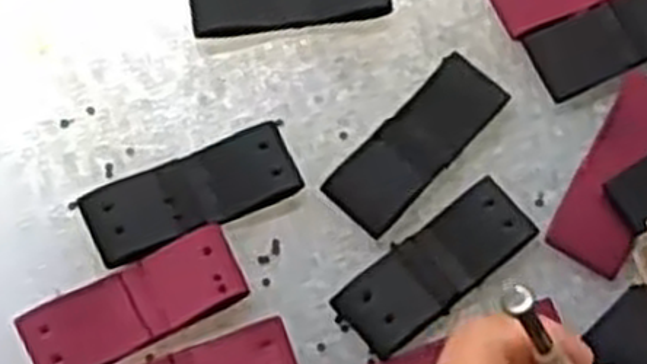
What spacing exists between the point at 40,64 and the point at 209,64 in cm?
5.5

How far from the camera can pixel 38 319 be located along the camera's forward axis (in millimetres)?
340

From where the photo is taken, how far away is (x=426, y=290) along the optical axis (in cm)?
35.0

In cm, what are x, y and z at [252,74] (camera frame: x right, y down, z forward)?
(-2.3, -3.6, 37.6)

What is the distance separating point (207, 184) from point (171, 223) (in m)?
0.02

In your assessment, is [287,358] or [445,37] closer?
[287,358]

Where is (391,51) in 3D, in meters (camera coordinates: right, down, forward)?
(0.023, -0.044, 0.380)

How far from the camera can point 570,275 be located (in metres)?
0.35

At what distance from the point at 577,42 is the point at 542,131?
0.107 feet

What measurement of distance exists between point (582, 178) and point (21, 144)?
0.592 feet

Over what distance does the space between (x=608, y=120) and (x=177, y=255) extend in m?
0.15

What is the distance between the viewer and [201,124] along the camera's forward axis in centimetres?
37.0

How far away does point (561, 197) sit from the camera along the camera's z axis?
0.36 meters

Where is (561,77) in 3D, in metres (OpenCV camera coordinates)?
(0.079, -0.035, 0.373)

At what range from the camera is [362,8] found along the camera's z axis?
0.38 m

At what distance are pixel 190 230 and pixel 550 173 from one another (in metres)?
0.12

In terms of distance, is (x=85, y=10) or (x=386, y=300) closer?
(x=386, y=300)

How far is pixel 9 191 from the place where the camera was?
1.185 ft

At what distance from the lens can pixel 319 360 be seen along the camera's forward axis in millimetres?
346

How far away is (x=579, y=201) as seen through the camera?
1.169 feet
